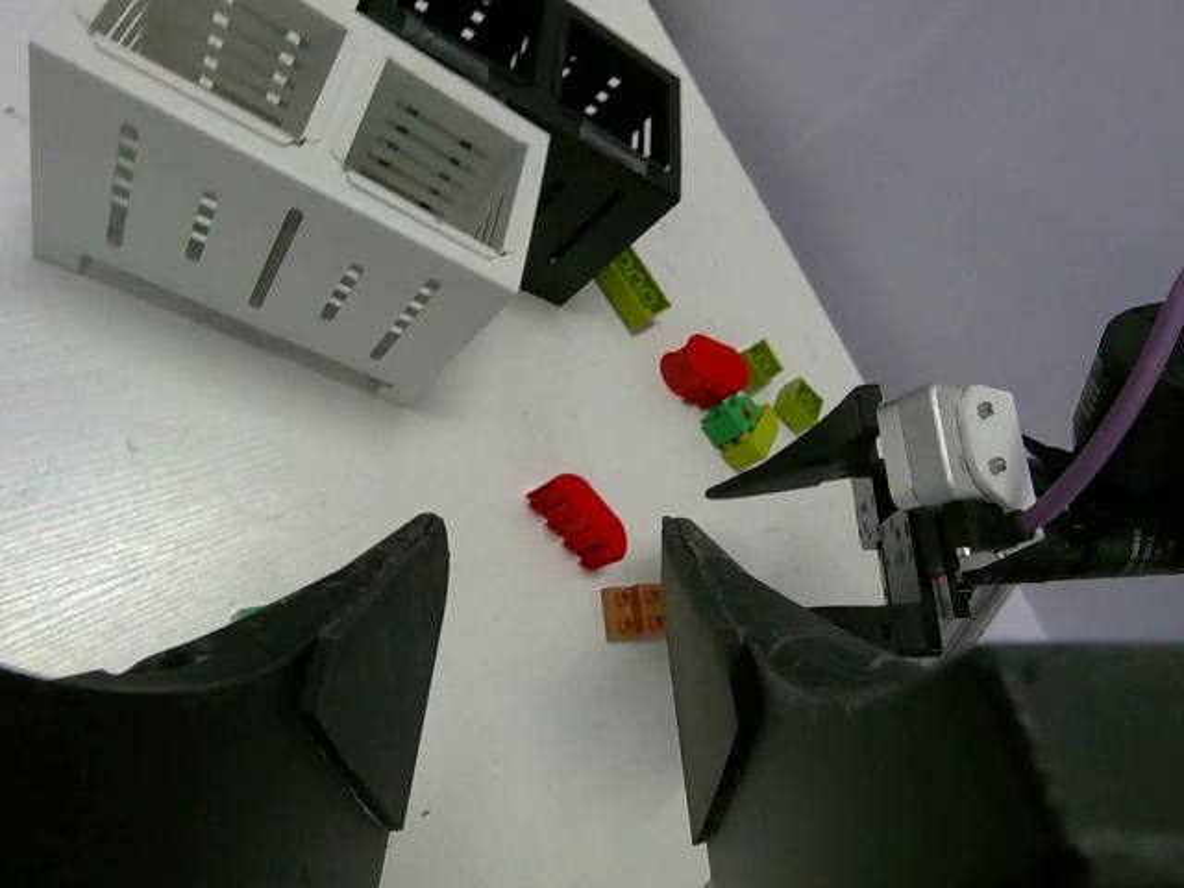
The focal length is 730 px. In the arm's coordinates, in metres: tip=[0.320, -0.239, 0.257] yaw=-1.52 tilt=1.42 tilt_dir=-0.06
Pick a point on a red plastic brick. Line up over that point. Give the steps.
Red plastic brick: at (574, 509)
Spot straight below the gripper: (261, 697)
Offset right in the image ~ 0.144 m
Offset up in the image ~ 0.115 m
Image right, in the arm's axes = (cos(yaw), sin(yaw)) = (cos(-1.52), sin(-1.52)) = (0.051, -0.999)
Image up, in the arm's axes = (-sin(yaw), cos(yaw)) = (0.999, 0.051)
Move = offset right * image right + offset up * image up = 0.144 * (0.051, -0.999) + 0.115 * (0.999, 0.051) = (0.122, -0.138) m
New position = tip + move = (0.320, -0.239) + (0.122, -0.138) = (0.442, -0.377) m
Distance to move = sqrt(0.122**2 + (-0.138)**2) = 0.184 m
Lined up already (within 0.02 m)? 0.184 >= 0.02, so no
